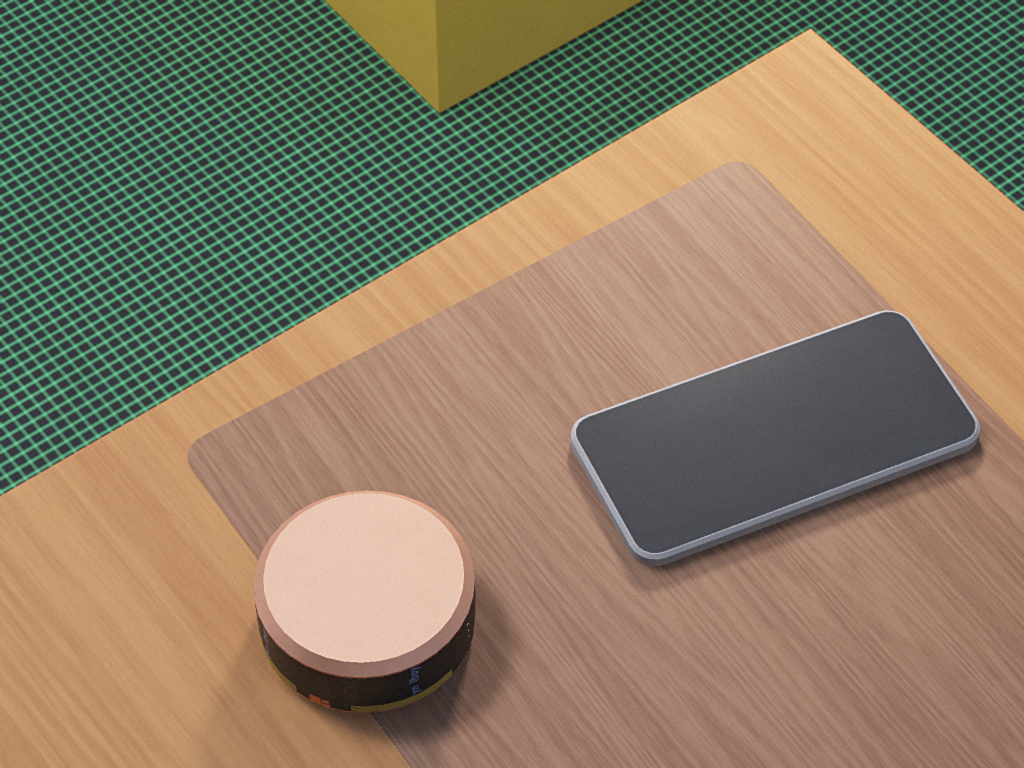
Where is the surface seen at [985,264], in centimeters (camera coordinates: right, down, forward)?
(20.7, -5.2, 112.6)

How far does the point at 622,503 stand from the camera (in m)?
1.04

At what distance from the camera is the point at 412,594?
0.98 meters

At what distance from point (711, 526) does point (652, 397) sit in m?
0.07

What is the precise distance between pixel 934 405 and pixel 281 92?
4.619 ft

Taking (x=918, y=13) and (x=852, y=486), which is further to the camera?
(x=918, y=13)

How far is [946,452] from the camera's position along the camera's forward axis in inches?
41.60

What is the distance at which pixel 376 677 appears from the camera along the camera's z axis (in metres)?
0.97

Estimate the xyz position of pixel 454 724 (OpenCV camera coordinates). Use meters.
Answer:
(-0.022, 0.131, 0.988)

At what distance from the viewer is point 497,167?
2336mm

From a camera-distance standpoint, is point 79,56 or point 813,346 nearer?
point 813,346

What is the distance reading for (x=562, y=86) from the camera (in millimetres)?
2397

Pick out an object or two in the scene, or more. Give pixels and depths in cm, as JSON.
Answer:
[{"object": "phone", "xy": [772, 437], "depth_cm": 105.9}]

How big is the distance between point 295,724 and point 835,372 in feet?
0.90

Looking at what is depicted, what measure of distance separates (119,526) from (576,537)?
185 millimetres

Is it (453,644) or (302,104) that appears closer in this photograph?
(453,644)

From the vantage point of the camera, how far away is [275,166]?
2.34 metres

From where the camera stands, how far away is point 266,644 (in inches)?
38.96
